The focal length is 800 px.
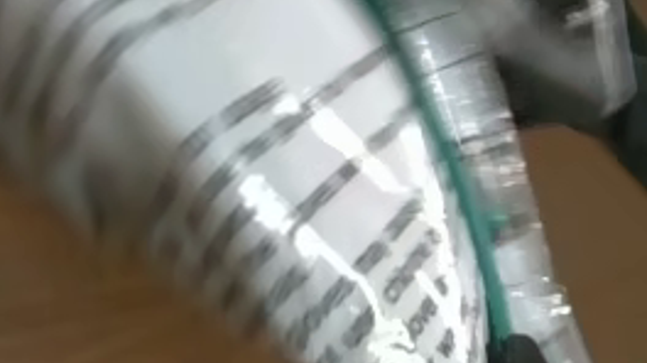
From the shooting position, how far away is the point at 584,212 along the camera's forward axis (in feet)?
2.897

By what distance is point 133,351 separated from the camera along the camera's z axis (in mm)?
584

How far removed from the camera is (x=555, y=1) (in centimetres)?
19.2

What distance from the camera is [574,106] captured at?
0.199 meters

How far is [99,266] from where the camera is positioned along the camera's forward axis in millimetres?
577

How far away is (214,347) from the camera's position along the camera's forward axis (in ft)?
2.322

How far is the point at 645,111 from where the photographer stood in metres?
0.274

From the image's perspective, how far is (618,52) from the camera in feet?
0.630
